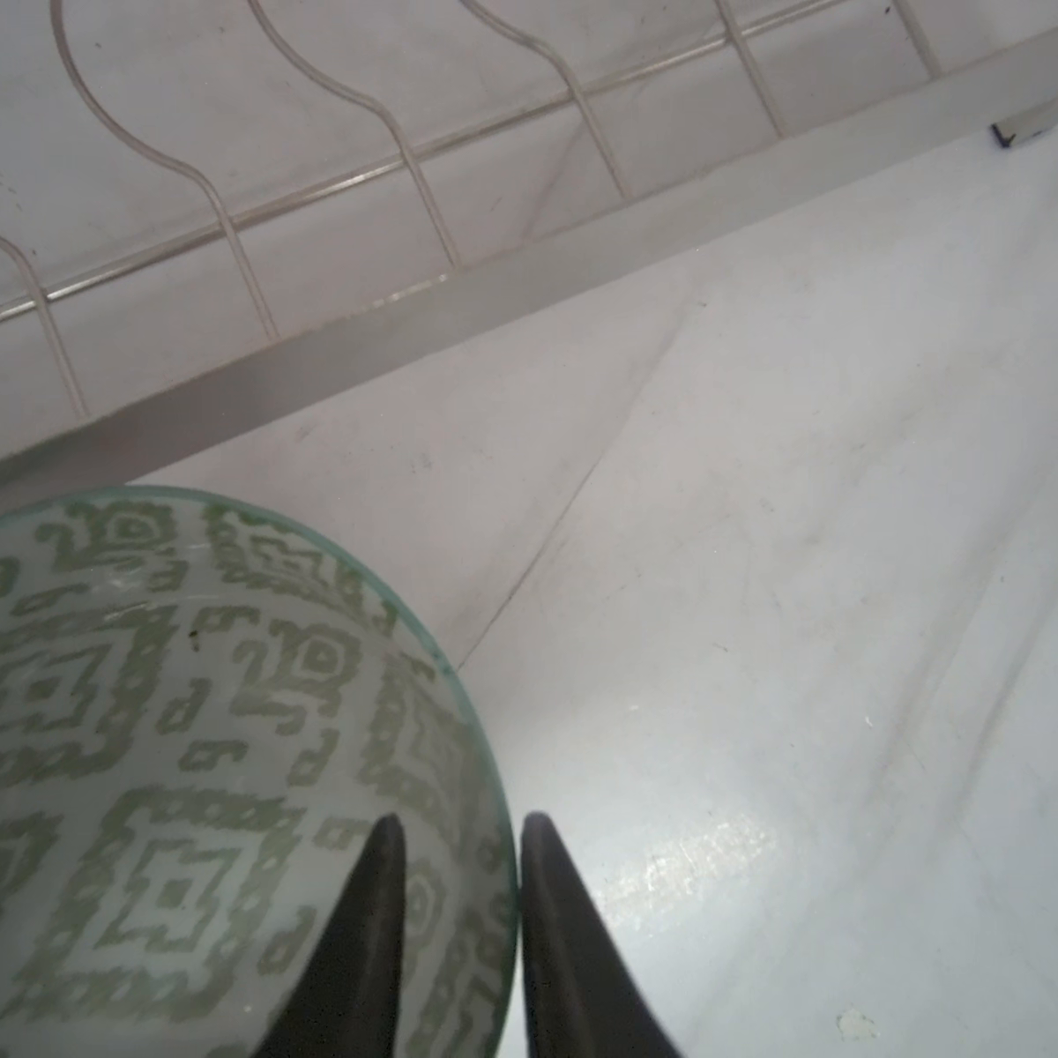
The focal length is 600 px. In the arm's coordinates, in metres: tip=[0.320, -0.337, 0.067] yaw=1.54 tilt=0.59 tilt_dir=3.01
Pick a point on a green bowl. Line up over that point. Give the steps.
Green bowl: pixel (85, 779)
Where the gripper would land: (444, 759)
Gap right in the picture ~ -0.075 m
Gap up in the picture ~ 0.004 m
Picture right, in the arm's axes = (cos(yaw), sin(yaw)) = (cos(1.54), sin(1.54)) = (0.031, 1.000)
Picture up, in the arm's axes = (-sin(yaw), cos(yaw)) = (-1.000, 0.031)
Move = gap right * picture right + gap up * picture up = -0.075 * (0.031, 1.000) + 0.004 * (-1.000, 0.031) = (-0.006, -0.075) m
New position = tip + move = (0.320, -0.337) + (-0.006, -0.075) = (0.314, -0.412) m
Distance to move = sqrt((-0.006)**2 + (-0.075)**2) = 0.075 m
Lined up before the move (within 0.02 m)? 0.075 >= 0.02, so no
